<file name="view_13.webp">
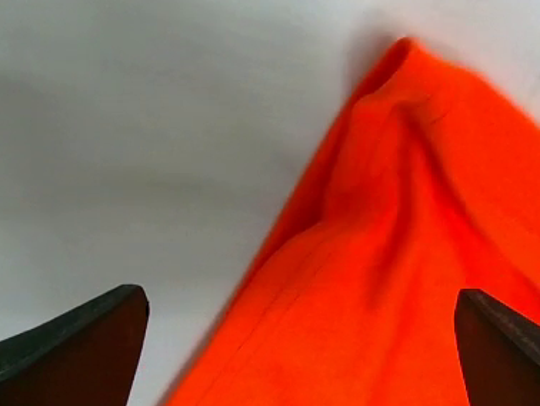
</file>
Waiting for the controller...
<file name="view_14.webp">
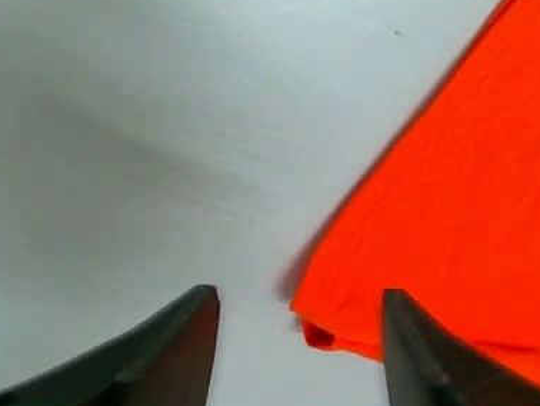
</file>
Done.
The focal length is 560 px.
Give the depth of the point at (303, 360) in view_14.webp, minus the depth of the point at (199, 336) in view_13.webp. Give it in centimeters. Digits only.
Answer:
8.9
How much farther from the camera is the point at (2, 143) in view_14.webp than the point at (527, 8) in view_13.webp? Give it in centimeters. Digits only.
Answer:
5.0
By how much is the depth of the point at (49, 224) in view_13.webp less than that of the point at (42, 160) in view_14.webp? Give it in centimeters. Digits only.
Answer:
3.7
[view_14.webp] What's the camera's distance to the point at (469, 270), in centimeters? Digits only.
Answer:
28.9
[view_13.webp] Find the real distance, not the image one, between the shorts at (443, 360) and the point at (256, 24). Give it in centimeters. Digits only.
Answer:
18.2
